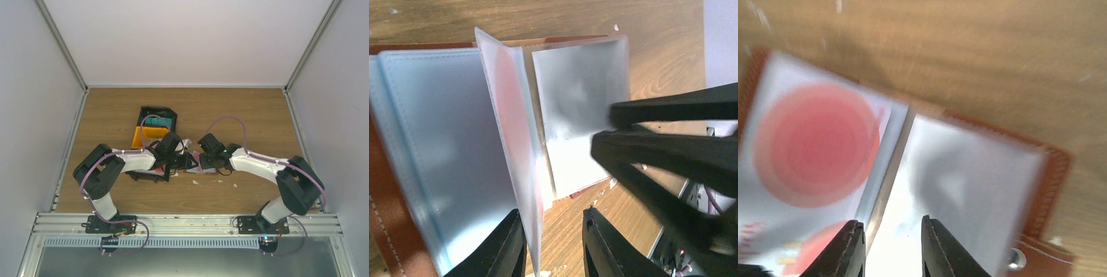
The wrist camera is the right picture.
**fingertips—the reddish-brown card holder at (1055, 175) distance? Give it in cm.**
That's about 8.7cm.

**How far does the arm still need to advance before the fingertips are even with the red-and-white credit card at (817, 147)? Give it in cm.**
Something like 4.3cm.

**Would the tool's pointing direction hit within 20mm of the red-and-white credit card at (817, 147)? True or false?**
False.

